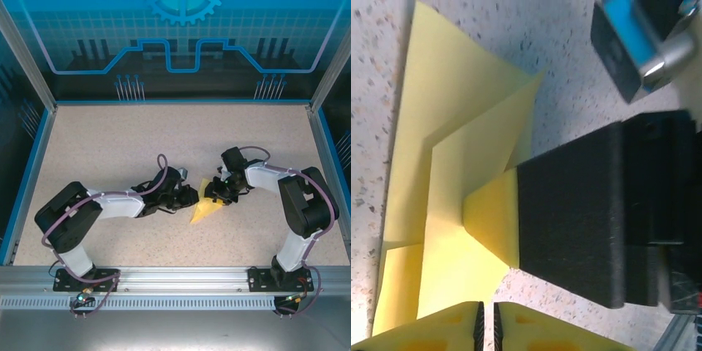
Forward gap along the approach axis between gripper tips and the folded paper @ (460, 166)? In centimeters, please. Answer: 7.3
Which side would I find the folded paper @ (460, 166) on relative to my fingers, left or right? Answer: left
